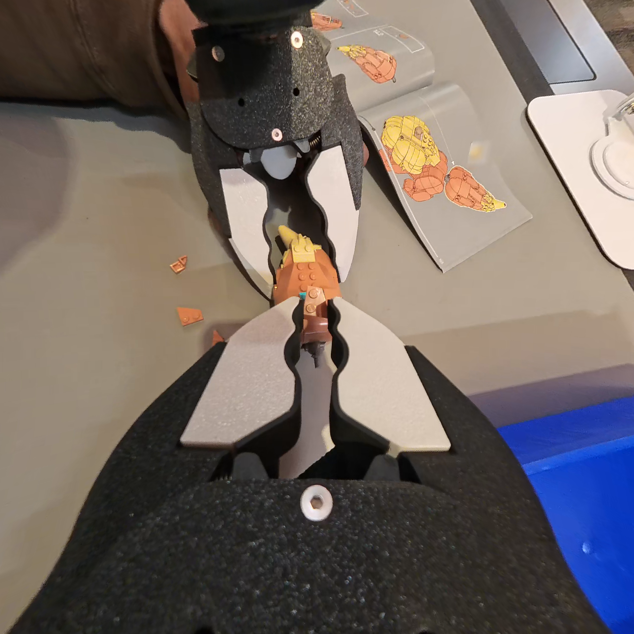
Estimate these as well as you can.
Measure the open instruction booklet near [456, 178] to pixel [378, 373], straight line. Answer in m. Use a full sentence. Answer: Pixel [378, 373] lies at a distance from the open instruction booklet near [456, 178] of about 0.267 m.
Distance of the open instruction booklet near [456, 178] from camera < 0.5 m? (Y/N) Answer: Y.
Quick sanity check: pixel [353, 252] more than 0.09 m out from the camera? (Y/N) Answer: Y.
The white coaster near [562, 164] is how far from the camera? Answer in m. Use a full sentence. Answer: From the viewpoint of this photo, the white coaster near [562, 164] is 0.297 m away.
